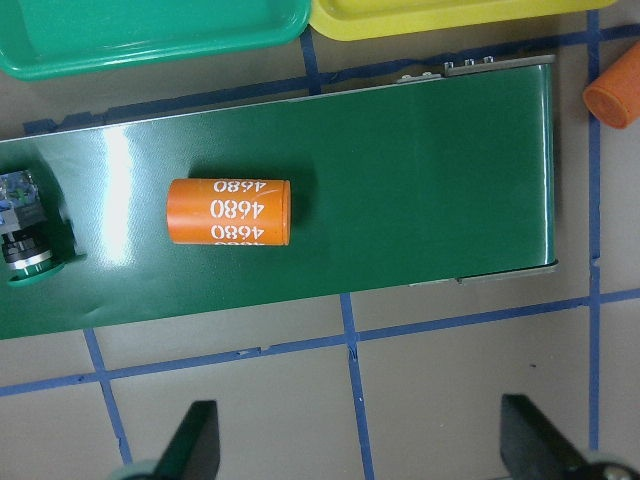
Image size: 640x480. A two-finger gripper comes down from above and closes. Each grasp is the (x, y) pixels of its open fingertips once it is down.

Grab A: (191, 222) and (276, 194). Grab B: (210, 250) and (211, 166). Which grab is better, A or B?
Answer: B

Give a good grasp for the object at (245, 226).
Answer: [[231, 162], [235, 252]]

